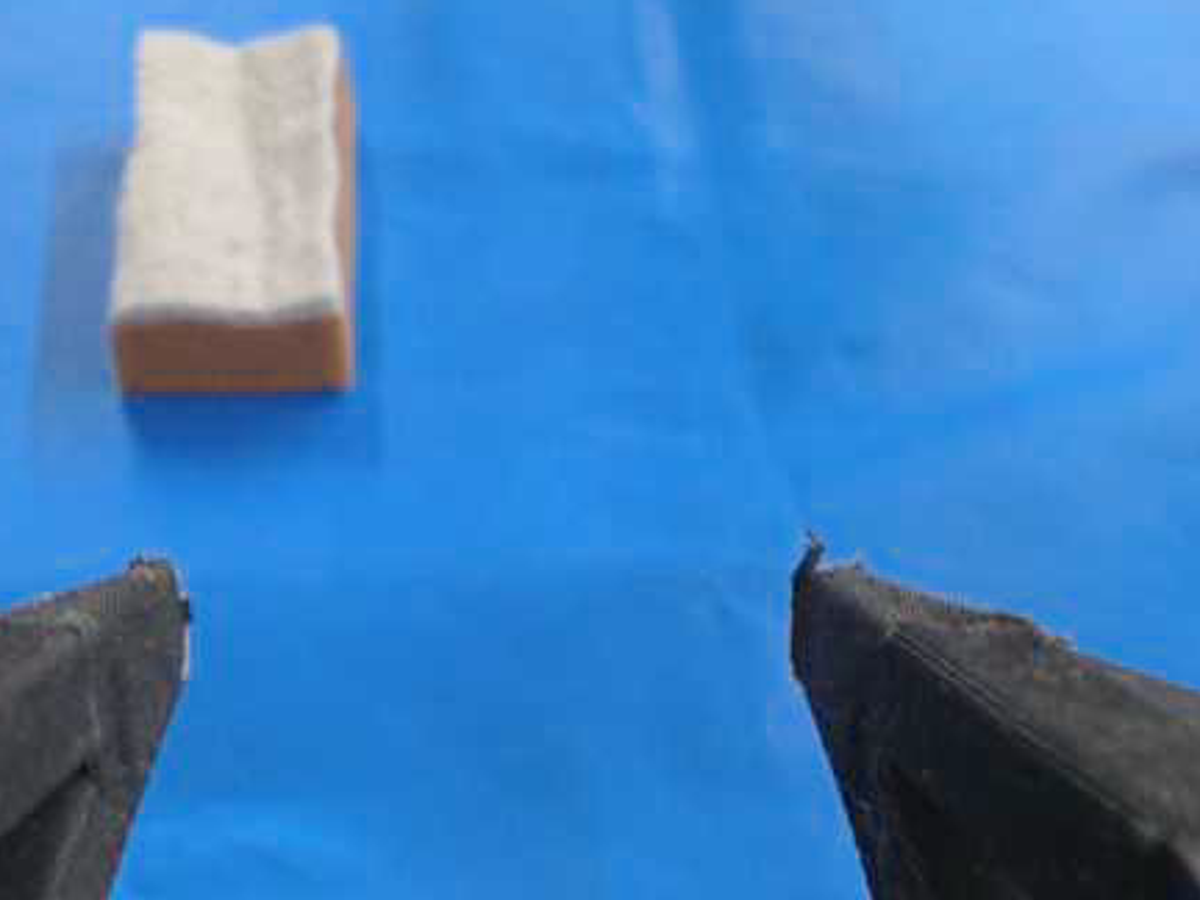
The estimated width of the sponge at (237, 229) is 5.8 cm.
